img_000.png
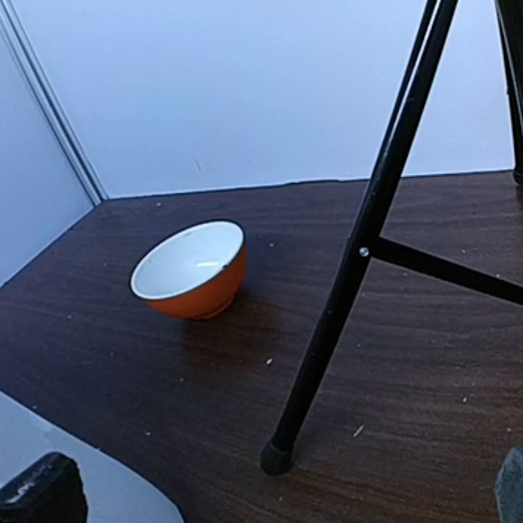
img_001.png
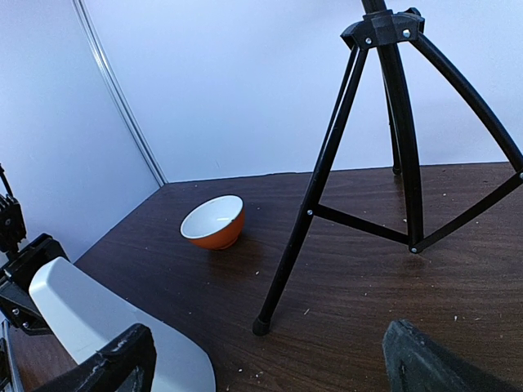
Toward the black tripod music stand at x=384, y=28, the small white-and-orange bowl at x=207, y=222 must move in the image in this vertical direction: up.
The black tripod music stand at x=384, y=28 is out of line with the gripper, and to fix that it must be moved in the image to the left.
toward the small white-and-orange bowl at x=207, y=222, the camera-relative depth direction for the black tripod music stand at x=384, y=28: farther
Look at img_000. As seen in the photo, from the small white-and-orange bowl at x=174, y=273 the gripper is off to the right.
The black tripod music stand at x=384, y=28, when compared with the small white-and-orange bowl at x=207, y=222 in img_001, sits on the right.
